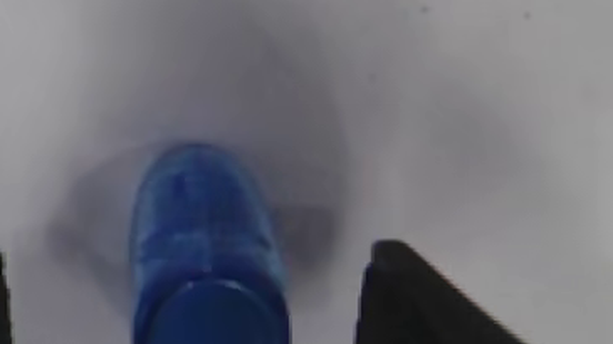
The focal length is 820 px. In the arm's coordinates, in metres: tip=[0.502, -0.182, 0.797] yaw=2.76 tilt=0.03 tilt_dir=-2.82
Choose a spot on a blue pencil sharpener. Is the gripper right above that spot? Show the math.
Blue pencil sharpener: pixel (207, 296)
Spot straight below the gripper: (180, 269)
Gap right in the picture ≈ 0.001 m
Gap up in the picture ≈ 0.012 m, ignoring height (the point only appears below the landing spot because of the viewpoint)
Picture right, in the arm's axes = (cos(yaw), sin(yaw)) = (cos(2.76), sin(2.76)) = (-0.928, 0.372)
Picture up, in the arm's axes = (-sin(yaw), cos(yaw)) = (-0.372, -0.928)
Move = gap right × picture right + gap up × picture up = 0.001 × (-0.928, 0.372) + 0.012 × (-0.372, -0.928) = (-0.005, -0.011) m
New position = tip + move = (0.502, -0.182) + (-0.005, -0.011) = (0.497, -0.193) m
Length of the move = √((-0.005)² + (-0.011)²) = 0.012 m
Lined up (within 0.02 m)? 0.012 < 0.02, so yes
